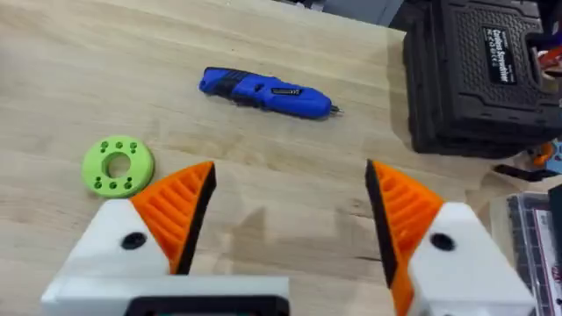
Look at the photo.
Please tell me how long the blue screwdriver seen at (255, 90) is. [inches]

8.7 in

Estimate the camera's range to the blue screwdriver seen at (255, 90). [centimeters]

48.8 cm

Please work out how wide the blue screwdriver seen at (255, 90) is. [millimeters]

52 mm

